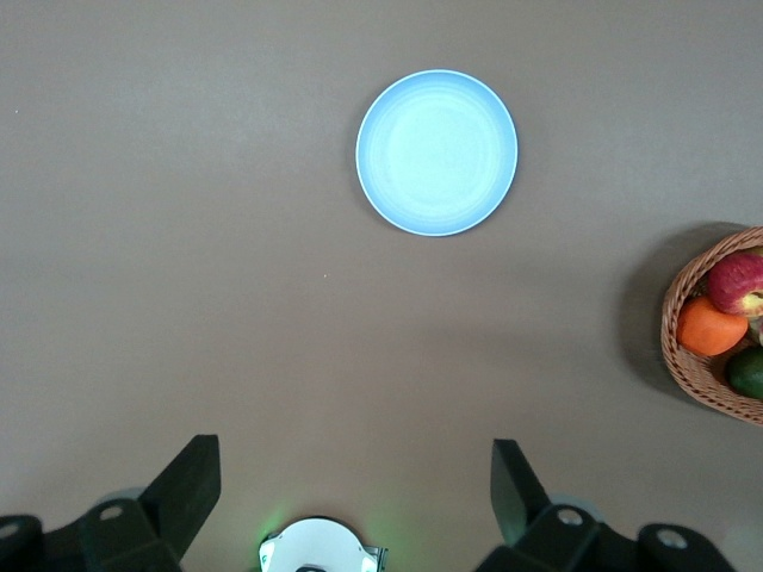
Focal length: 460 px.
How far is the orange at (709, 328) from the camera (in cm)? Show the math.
Real size ≈ 6.0 cm
Opposite edges: (695, 353), (719, 311)
Apparent size = √((719 - 695)² + (353 - 311)²) = 48 px
Depth = focal length × real size / apparent size = 460 × 6.0 / 48 = 57.5 cm
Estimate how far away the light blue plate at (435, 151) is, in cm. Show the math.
Real size ≈ 19.8 cm
Opposite edges: (436, 69), (436, 235)
Apparent size = 235 - 69 = 166 px
Depth = focal length × real size / apparent size = 460 × 19.8 / 166 = 54.9 cm
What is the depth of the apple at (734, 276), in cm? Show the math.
Real size ≈ 7.0 cm
Opposite edges: (734, 253), (734, 314)
Apparent size = 314 - 253 = 61 px
Depth = focal length × real size / apparent size = 460 × 7.0 / 61 = 52.8 cm
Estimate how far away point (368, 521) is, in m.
0.725
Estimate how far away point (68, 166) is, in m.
0.611
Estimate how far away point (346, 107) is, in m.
0.582
